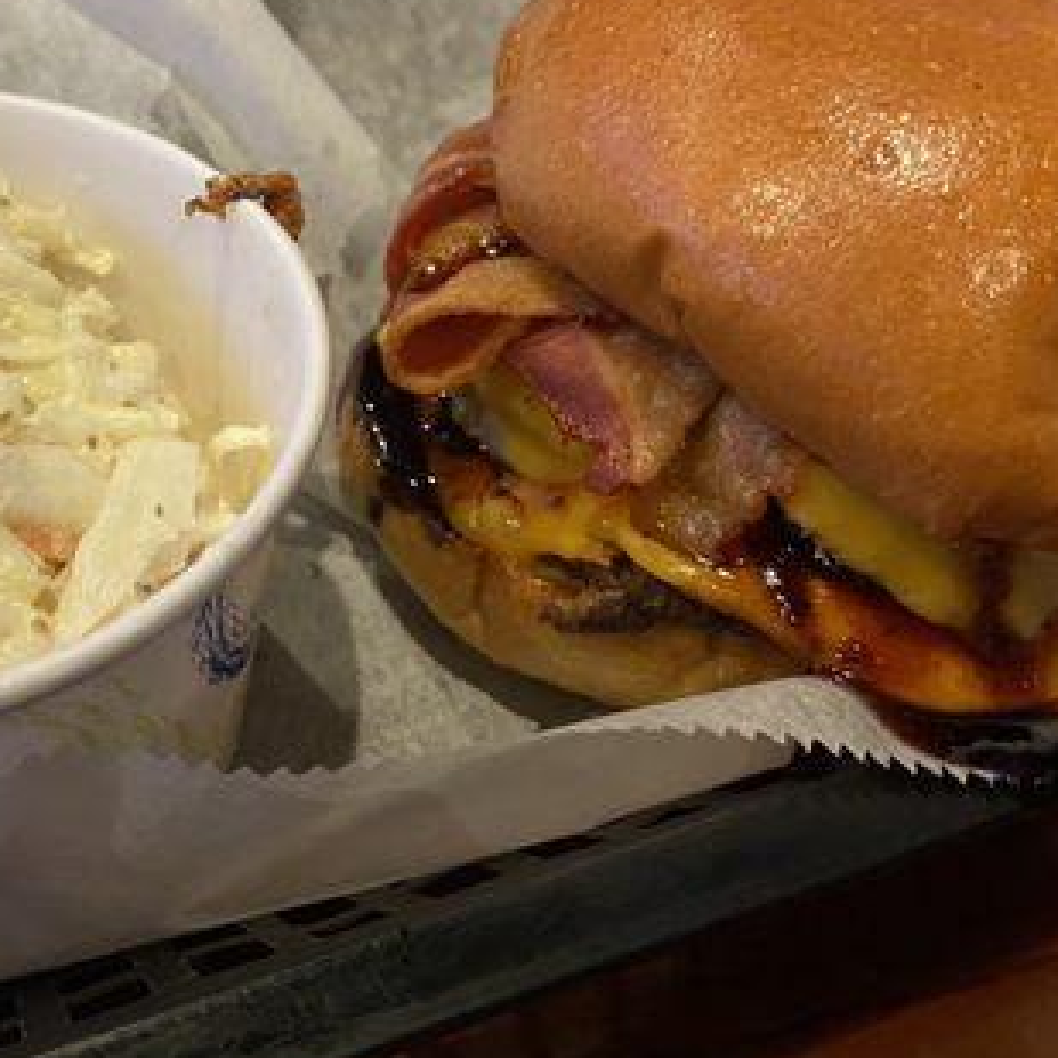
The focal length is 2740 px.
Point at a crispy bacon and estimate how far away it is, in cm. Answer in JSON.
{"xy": [570, 357], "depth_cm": 33.7}
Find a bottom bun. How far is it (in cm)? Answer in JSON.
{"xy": [539, 600], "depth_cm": 33.9}
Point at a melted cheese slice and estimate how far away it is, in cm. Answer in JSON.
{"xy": [761, 600], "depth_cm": 32.8}
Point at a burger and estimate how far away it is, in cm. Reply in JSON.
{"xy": [830, 289], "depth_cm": 30.5}
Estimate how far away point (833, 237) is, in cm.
30.5
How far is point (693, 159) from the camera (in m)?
0.31
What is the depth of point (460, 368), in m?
0.35
